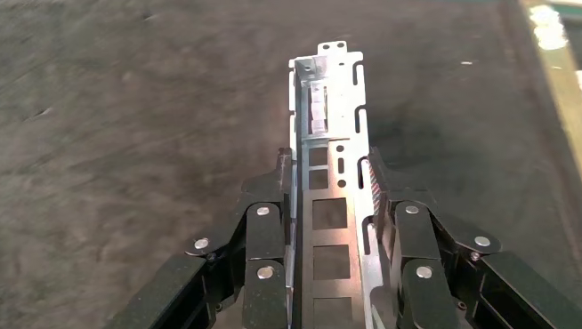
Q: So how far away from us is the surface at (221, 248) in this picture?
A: The surface at (221, 248) sits about 10.6 centimetres away.
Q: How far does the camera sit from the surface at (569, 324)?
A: Estimated at 7.8 centimetres.
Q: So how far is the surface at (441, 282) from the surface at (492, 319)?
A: About 2.1 centimetres.
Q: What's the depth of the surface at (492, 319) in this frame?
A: 9.6 centimetres.
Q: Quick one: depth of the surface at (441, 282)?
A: Roughly 8.9 centimetres from the viewpoint.
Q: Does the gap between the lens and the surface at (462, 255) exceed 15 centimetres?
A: nope
